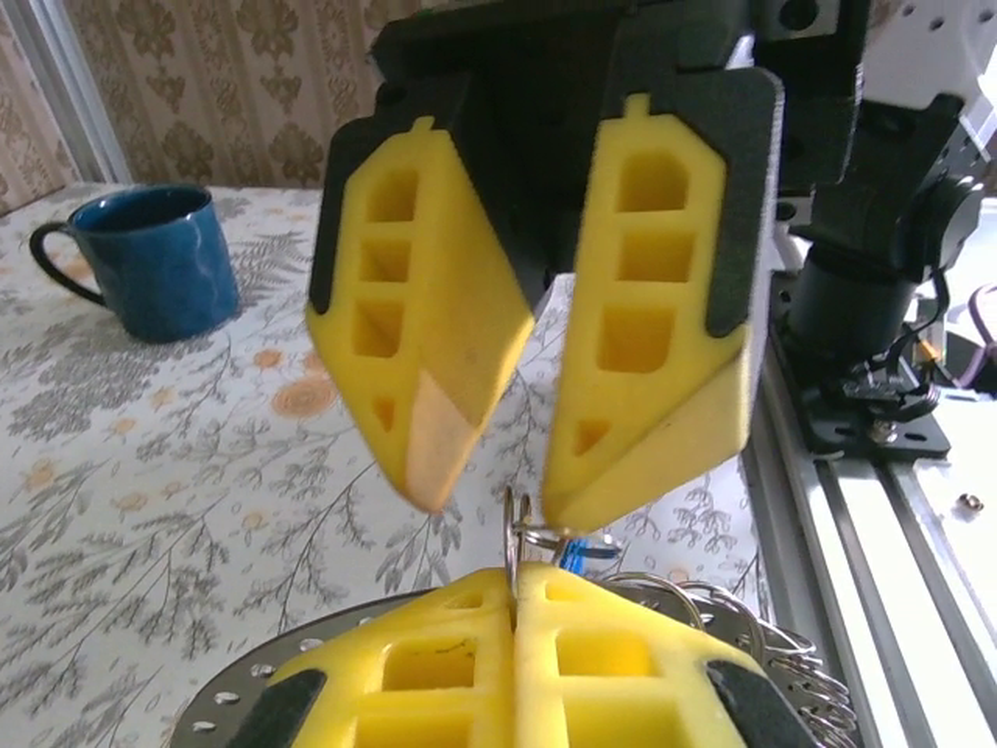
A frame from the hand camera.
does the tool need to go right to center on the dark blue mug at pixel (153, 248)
no
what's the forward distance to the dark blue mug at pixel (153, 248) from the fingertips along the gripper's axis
30.5 cm
